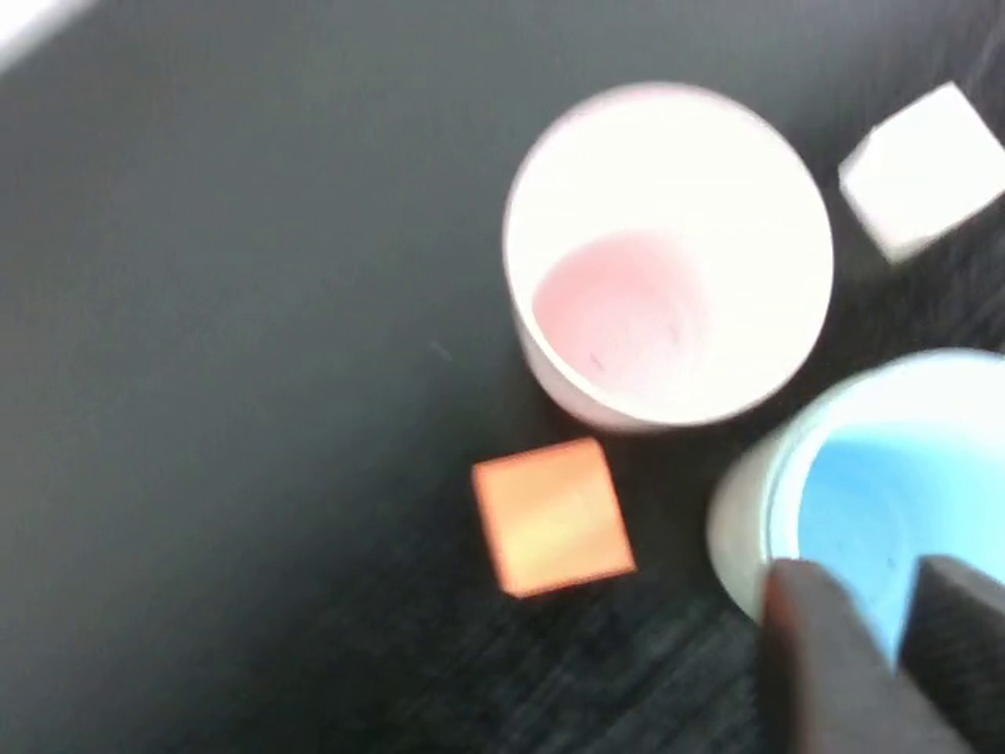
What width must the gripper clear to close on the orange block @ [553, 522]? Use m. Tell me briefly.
The orange block @ [553, 522] is roughly 0.043 metres across.
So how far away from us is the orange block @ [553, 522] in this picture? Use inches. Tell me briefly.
The camera is separated from the orange block @ [553, 522] by 12.2 inches.
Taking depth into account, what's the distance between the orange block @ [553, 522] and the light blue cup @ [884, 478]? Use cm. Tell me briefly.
The 3D distance between the orange block @ [553, 522] and the light blue cup @ [884, 478] comes to 11.1 centimetres.
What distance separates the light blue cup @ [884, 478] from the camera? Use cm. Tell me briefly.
The light blue cup @ [884, 478] lies at roughly 31.8 centimetres from the camera.
